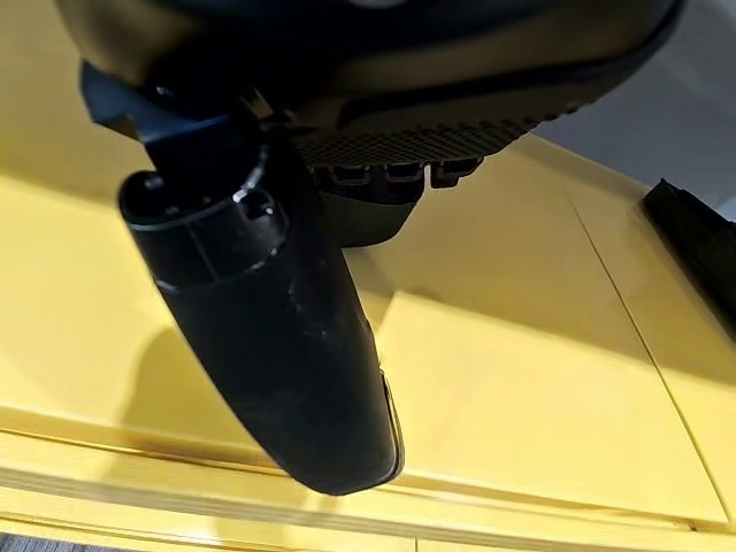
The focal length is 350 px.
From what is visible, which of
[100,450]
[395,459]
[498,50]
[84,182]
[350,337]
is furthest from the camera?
[84,182]

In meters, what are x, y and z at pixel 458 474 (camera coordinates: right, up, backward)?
(0.037, -0.078, -0.142)

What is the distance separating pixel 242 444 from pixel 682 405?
259mm

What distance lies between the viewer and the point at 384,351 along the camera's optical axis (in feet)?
0.558

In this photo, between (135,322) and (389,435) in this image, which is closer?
(389,435)

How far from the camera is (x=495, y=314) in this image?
21.3cm

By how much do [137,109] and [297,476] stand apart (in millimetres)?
75

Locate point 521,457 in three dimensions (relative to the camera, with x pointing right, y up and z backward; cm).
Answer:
(7.0, -7.8, -15.6)

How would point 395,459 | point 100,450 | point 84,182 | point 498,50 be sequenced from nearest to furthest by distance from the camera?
point 498,50
point 395,459
point 100,450
point 84,182

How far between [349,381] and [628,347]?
0.822 ft

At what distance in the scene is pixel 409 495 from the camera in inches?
5.39

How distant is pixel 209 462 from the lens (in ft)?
0.403

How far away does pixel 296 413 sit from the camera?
0.206 feet

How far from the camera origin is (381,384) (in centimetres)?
7.6

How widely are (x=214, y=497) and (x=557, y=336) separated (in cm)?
20.5

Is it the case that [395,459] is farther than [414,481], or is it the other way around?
[414,481]

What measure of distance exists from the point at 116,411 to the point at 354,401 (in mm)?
100

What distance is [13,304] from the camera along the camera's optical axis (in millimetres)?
129

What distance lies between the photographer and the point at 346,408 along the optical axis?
0.218ft

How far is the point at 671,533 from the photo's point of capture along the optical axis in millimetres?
169

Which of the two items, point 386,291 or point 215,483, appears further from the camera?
point 386,291

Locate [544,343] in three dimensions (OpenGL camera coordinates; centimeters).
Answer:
(10.8, -3.5, -21.0)

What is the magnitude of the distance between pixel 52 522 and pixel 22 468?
0.74 inches
